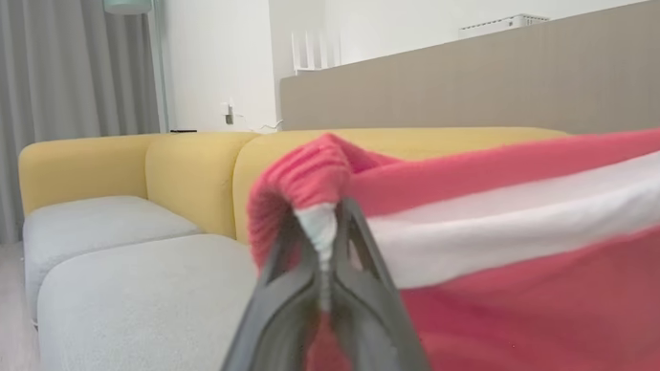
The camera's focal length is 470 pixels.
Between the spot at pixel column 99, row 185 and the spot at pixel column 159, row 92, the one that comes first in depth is the spot at pixel column 99, row 185.
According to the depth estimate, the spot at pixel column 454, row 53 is 1.15 metres from the camera.
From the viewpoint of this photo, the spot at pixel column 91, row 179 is 2.46 metres away.
